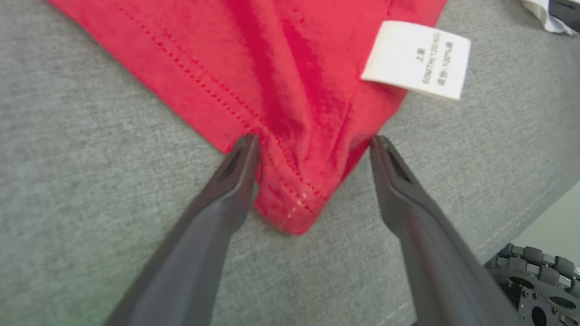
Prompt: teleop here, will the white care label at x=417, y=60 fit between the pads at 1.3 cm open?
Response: nope

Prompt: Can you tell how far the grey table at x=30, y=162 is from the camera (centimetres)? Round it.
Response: around 7 cm

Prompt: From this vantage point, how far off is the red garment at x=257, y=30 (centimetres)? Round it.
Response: around 10 cm

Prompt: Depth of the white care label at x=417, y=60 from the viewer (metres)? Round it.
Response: around 0.10 m

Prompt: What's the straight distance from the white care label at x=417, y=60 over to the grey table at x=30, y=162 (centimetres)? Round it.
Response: around 11 cm

